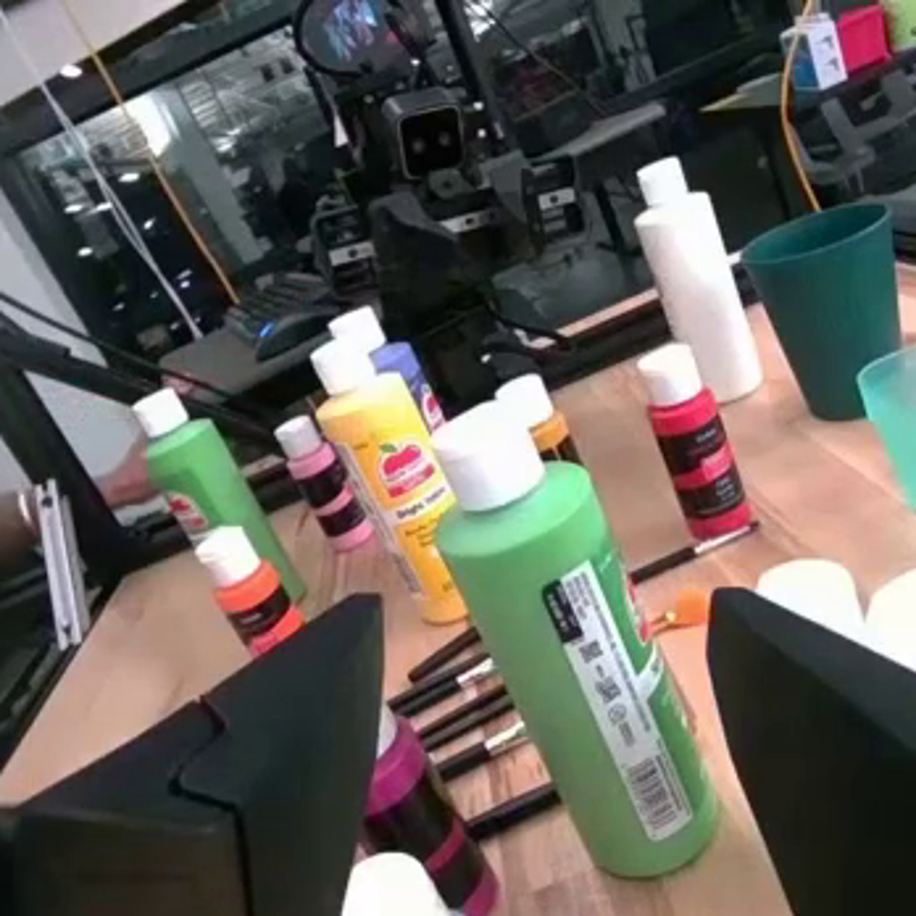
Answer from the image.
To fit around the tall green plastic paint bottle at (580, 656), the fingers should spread 4.2 cm.
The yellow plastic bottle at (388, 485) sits 44.0 cm from the camera.
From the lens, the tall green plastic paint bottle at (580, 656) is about 24.3 cm away.
